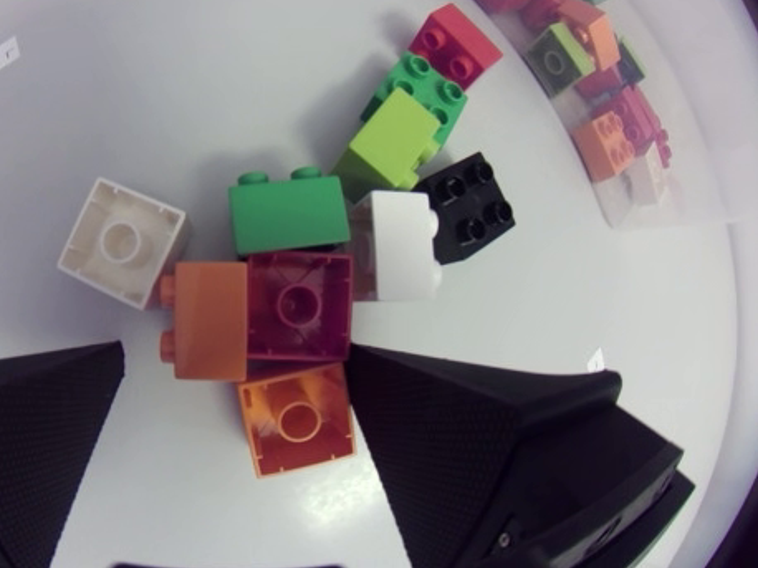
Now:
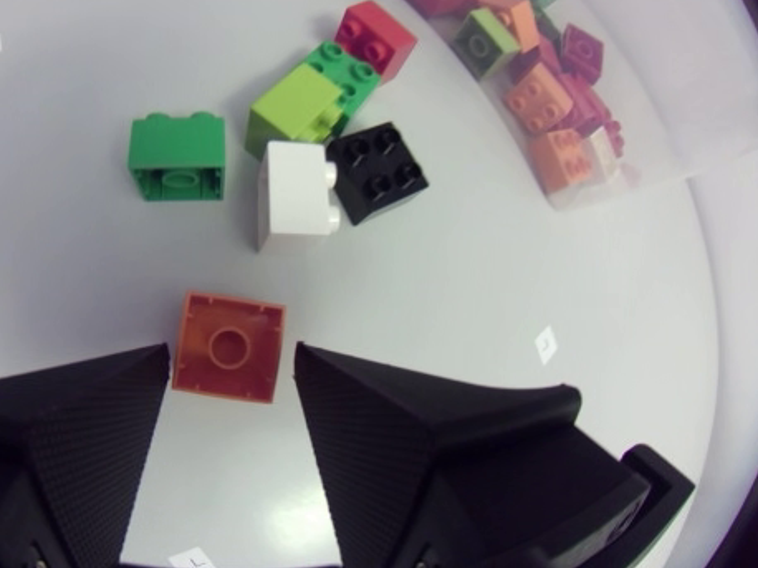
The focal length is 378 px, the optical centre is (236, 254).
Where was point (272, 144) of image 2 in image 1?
[376, 194]
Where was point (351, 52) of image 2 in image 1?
[436, 66]
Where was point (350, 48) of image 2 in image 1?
[433, 61]
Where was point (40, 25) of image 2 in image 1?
[64, 24]
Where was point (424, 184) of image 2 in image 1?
[512, 224]
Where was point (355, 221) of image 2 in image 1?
[442, 262]
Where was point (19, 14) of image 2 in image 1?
[36, 10]
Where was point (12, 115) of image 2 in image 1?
[41, 136]
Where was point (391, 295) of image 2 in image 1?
[471, 338]
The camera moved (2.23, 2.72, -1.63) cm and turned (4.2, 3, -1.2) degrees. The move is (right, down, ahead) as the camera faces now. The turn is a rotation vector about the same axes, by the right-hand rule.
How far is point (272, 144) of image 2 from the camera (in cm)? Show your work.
In image 1: (376, 194)
Lens distortion: too large to triangulate
Depth ≈ 11.9 cm
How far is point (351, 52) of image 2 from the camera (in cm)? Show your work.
In image 1: (436, 66)
Lens distortion: too large to triangulate
Depth ≈ 15.5 cm
